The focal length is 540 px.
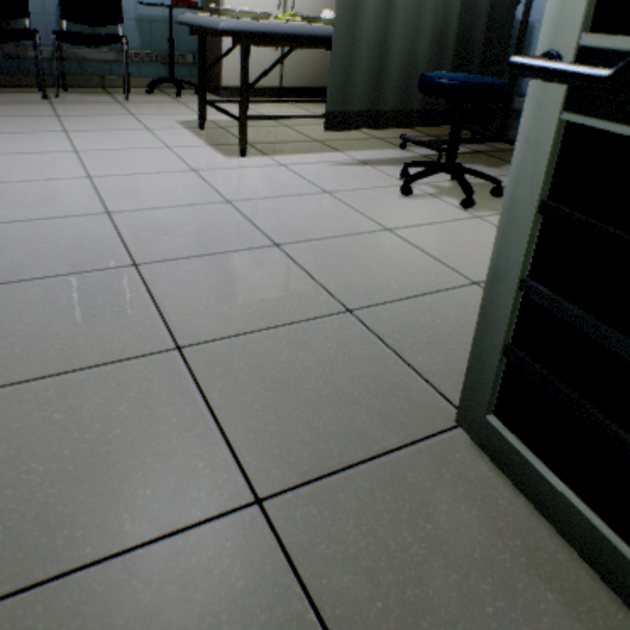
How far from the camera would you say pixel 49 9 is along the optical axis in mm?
4241

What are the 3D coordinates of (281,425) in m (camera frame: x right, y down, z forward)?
(-0.07, 0.22, 1.17)

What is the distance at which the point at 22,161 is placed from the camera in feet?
8.53

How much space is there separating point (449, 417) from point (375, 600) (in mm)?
458

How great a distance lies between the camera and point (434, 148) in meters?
3.18

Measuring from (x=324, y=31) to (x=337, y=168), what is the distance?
2.55ft

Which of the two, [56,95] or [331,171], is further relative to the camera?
[56,95]

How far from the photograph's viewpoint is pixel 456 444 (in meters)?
1.16

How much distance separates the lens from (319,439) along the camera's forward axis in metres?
1.14

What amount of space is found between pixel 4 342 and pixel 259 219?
109 cm

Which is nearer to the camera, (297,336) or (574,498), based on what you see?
(574,498)

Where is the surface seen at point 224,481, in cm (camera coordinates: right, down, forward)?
(-16, 29, 104)

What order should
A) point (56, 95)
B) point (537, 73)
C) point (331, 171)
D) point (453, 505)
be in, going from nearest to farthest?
point (537, 73) → point (453, 505) → point (331, 171) → point (56, 95)

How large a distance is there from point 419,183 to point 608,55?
6.95 feet

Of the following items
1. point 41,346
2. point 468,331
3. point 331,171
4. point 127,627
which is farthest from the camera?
point 331,171

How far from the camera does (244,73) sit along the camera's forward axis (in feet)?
9.06

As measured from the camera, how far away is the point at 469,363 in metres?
1.12

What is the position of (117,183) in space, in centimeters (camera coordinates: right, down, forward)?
(-90, -61, 242)

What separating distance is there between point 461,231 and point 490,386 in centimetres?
129

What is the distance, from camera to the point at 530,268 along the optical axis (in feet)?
3.10

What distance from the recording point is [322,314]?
1569 mm

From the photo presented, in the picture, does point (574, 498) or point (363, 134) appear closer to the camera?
point (574, 498)

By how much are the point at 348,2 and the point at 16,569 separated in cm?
271
